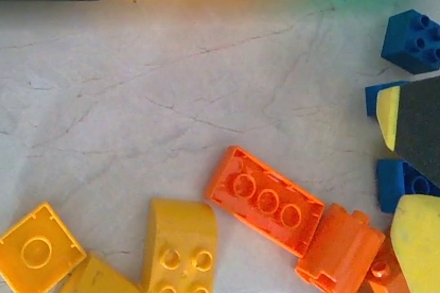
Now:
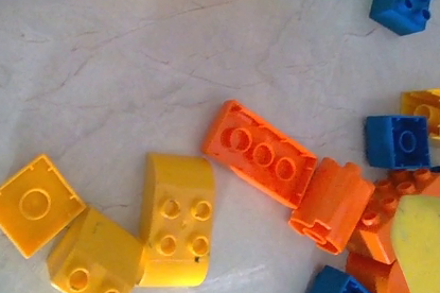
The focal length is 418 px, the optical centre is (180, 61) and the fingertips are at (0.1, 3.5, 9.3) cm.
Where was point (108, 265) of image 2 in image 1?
out of view
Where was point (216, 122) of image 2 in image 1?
[220, 168]
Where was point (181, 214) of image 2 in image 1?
[181, 264]
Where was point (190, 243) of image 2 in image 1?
out of view
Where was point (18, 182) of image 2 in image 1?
[20, 230]
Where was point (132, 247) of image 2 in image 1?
out of view
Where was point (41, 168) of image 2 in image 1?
[43, 216]
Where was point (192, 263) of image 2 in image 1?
out of view
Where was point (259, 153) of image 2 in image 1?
[263, 199]
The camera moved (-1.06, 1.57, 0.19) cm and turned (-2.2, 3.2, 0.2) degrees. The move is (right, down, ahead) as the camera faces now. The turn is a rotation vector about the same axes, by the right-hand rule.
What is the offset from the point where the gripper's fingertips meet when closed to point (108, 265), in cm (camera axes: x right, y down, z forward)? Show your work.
Same point in image 1: out of view, so can't triangulate
Depth ≈ 17.6 cm
Right of the camera = (x - centre x) · depth / focal length = (108 - 180) · 17.6 / 418 = -3.0 cm
Down from the camera = (y - centre y) · depth / focal length = (265 - 61) · 17.6 / 418 = 8.6 cm
From the fingertips = (right, down, depth) - fingertips = (-3.0, 8.6, 17.6) - (0.1, 3.5, 9.3) = (-3.1, 5.1, 8.3) cm
Between the fingers? no
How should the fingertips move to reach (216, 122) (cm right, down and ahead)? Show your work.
Same point in image 1: (220, 168)
Lens distortion: small
Corrected for the turn = (220, 168) rotated by (2.2, -3.2, -0.2) degrees = (197, 151)
Disparity in y = 151 - 122 = 29 px
Pixels from centre = 151 - 61 = 90 px
Depth = (focal length · move down - pixels from centre · move ahead) / disparity = (418 · 1.57 - 90 · 0.19) / 29 = (656.26 - 17.1) / 29 = 639.16 / 29 = 22.0 cm
Right of the camera = (x - centre x) · depth / focal length = (216 - 180) · 22.0 / 418 = 1.9 cm
Down from the camera = (y - centre y) · depth / focal length = (122 - 61) · 22.0 / 418 = 3.2 cm
From the fingertips = (right, down, depth) - fingertips = (1.9, 3.2, 22.0) - (0.1, 3.5, 9.3) = (1.8, -0.3, 12.7) cm
Between the fingers? no
